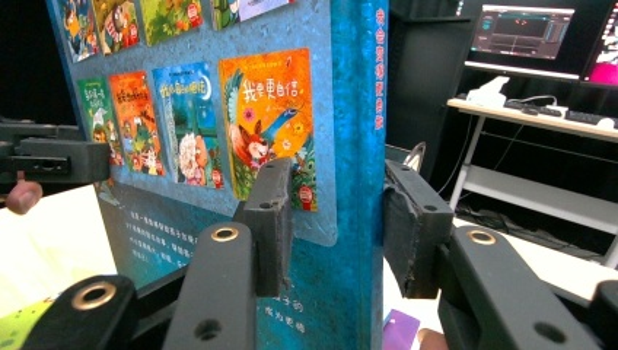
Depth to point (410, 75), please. around 1.86 m
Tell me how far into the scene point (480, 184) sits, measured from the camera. around 1.78 m
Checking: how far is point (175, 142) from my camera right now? around 0.15 m
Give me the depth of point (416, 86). around 1.81 m
